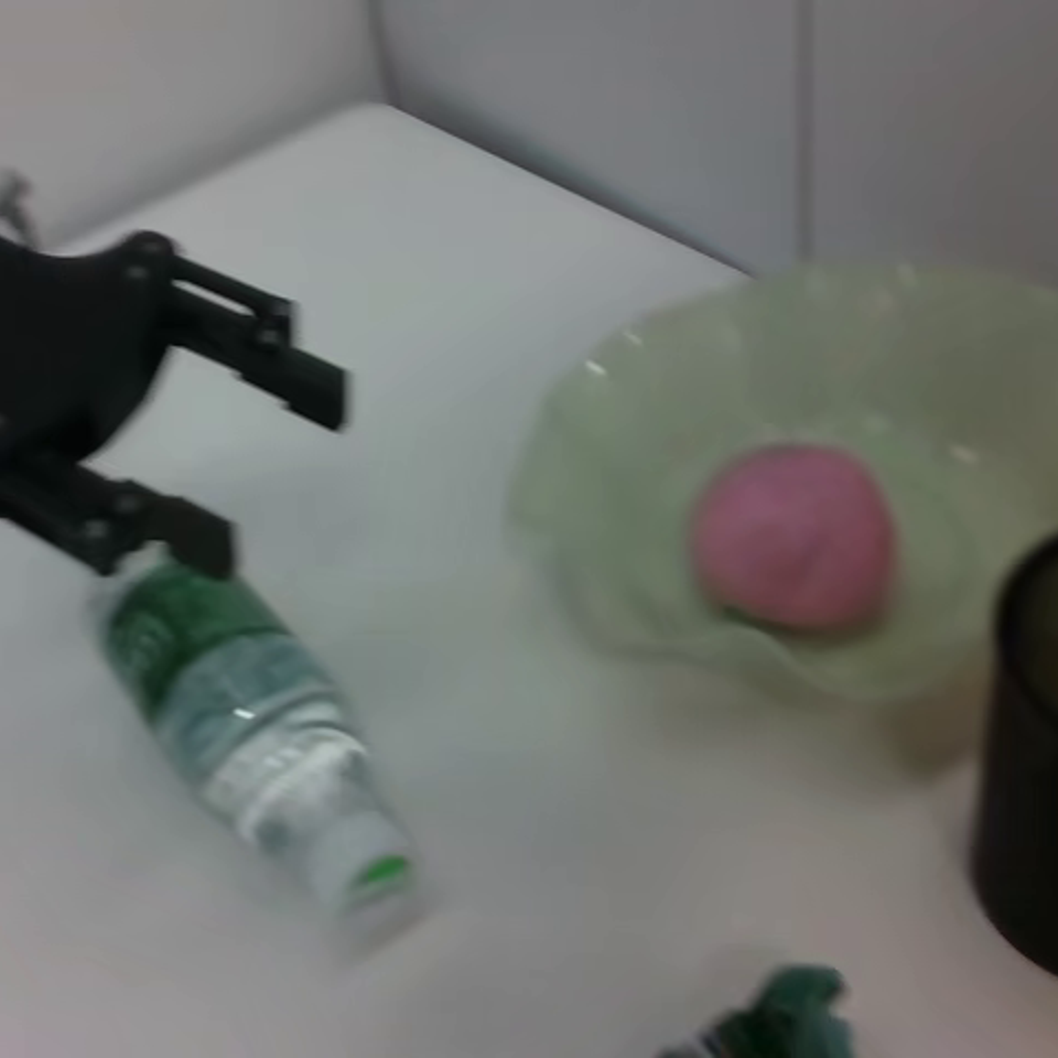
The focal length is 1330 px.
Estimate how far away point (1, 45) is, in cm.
75.7
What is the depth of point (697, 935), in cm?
38.7
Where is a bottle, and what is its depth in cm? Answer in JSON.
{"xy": [243, 710], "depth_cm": 42.3}
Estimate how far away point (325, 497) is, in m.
0.576
